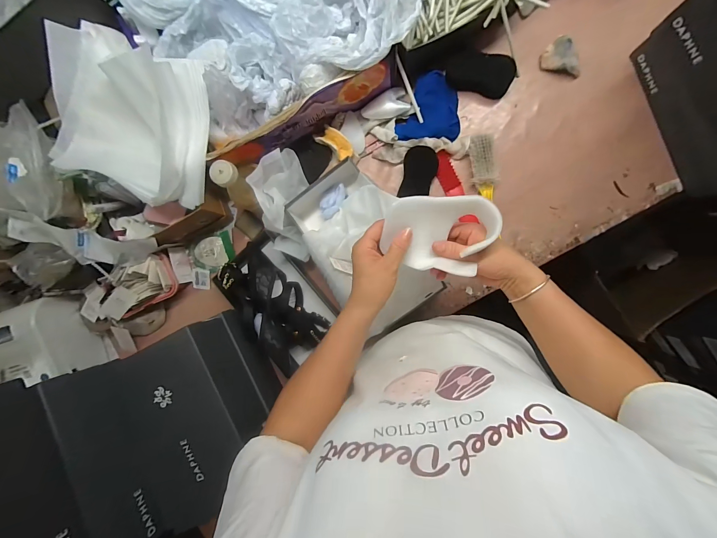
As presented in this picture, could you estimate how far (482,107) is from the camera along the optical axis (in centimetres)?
60.6

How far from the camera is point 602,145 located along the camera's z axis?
57.1cm

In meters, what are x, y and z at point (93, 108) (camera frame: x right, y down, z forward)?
(-0.492, -0.298, 0.562)

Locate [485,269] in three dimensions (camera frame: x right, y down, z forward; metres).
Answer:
(0.163, 0.000, 0.388)

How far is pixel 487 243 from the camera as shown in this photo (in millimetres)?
362

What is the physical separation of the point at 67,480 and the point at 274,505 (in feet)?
1.205

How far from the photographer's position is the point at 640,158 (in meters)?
0.562

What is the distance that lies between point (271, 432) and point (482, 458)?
0.802 feet

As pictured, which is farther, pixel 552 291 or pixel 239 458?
pixel 552 291

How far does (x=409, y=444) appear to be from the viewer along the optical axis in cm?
24.2

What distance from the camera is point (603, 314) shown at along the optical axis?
0.851 meters

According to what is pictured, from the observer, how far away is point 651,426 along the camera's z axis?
23.7 cm

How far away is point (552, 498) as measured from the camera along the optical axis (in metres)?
0.182

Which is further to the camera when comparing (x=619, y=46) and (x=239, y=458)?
(x=619, y=46)

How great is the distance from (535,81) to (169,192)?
71.0 centimetres

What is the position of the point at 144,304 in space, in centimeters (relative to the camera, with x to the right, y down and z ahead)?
(-45.6, 7.6, 64.7)

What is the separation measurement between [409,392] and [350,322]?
0.112m

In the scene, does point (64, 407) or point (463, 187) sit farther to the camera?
point (463, 187)

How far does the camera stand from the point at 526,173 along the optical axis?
1.953 feet

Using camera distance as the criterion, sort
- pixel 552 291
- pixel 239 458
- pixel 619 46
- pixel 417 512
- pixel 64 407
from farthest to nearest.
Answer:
pixel 619 46, pixel 64 407, pixel 552 291, pixel 239 458, pixel 417 512

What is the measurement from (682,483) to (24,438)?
657mm

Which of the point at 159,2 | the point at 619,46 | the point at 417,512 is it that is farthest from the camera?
the point at 619,46
